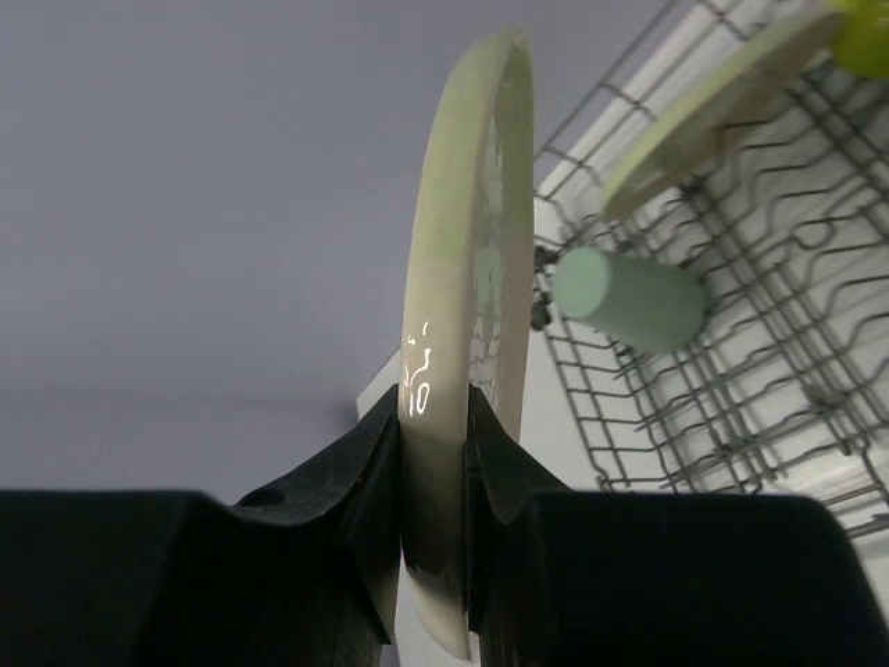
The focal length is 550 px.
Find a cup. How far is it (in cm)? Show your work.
Location: (643, 302)
Endpoints: (616, 338), (642, 259)
Apparent size = sqrt((642 - 616)^2 + (338 - 259)^2) = 83 px
Actual size ≈ 7.1 cm
Distance = focal length * actual size / apparent size = 550 * 7.1 / 83 = 47.0 cm
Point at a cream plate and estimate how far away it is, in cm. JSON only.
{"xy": [470, 271], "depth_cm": 11.5}
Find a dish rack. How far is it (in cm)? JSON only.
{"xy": [773, 403], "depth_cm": 44.6}
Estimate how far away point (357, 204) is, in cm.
69.2
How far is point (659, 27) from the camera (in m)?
0.58
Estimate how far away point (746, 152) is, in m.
0.50
